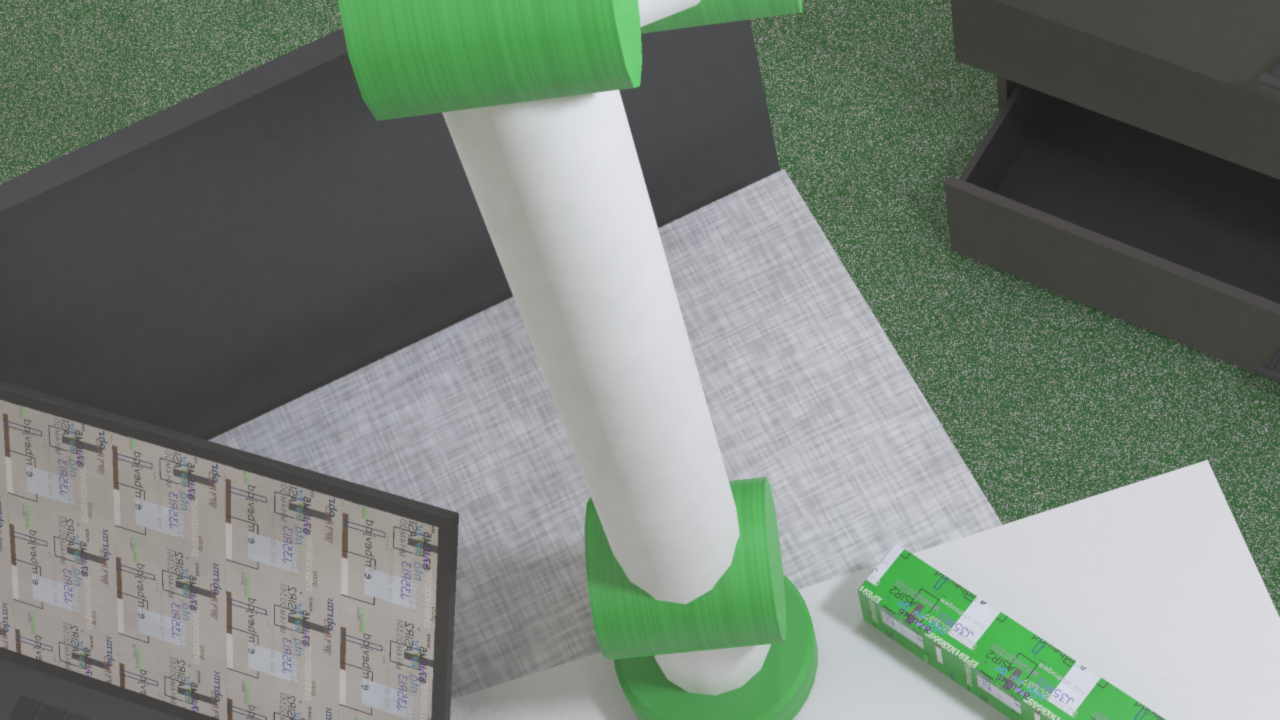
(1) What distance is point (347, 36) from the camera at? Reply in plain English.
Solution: The picture puts point (347, 36) at a depth of 0.91 m.
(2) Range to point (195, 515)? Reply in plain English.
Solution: The camera is separated from point (195, 515) by 1.46 m.
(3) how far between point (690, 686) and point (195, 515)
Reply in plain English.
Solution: Straight-line distance, point (690, 686) to point (195, 515): 0.32 m.
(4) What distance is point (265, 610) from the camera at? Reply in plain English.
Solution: Along the camera's viewing axis, point (265, 610) is 1.46 m out.
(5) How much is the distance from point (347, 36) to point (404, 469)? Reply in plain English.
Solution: The Euclidean distance from point (347, 36) to point (404, 469) measures 0.73 m.
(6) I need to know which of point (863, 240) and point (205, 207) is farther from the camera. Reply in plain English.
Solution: Out of point (863, 240) and point (205, 207), the one further from the camera is point (863, 240).
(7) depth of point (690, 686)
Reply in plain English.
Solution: Relative to the camera, point (690, 686) sits at a depth of 1.45 m.
